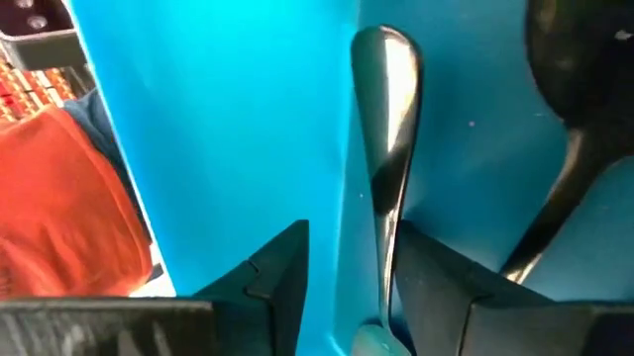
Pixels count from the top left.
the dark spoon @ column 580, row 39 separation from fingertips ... 7.7 cm
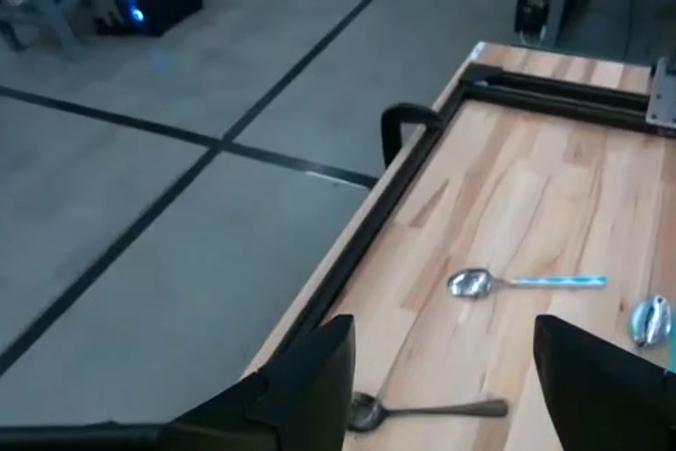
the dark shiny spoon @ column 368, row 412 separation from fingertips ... 34.4 cm
